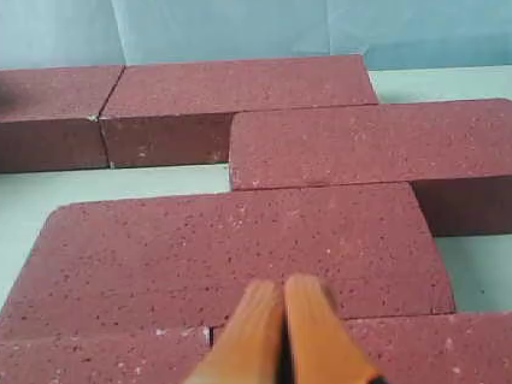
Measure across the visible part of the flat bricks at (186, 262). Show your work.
Real size ≈ 23.6 cm
Edge pixels: (21, 272), (436, 247)
Size in the image = sqrt((436 - 21)^2 + (272 - 247)^2) = 416 px
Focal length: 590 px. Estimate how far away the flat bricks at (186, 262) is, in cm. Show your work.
Depth = focal length * real size / size in the image = 590 * 23.6 / 416 = 33.5 cm
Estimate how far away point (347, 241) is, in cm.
35.1
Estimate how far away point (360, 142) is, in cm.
44.8
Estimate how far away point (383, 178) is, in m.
0.407
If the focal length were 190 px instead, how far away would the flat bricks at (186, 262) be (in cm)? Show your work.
Depth = focal length * real size / size in the image = 190 * 23.6 / 416 = 10.8 cm
